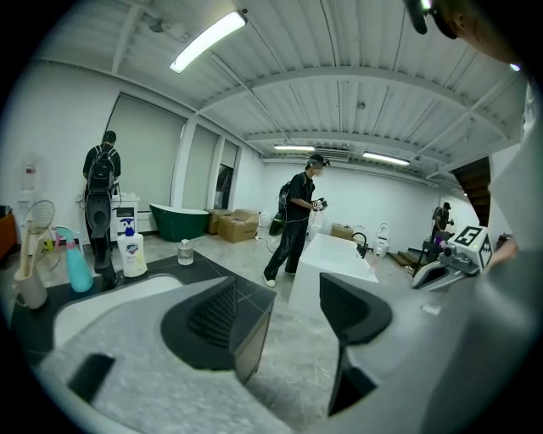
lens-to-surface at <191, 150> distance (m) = 2.53
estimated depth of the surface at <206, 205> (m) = 3.29
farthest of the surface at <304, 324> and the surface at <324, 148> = surface at <324, 148>
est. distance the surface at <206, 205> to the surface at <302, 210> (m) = 2.83
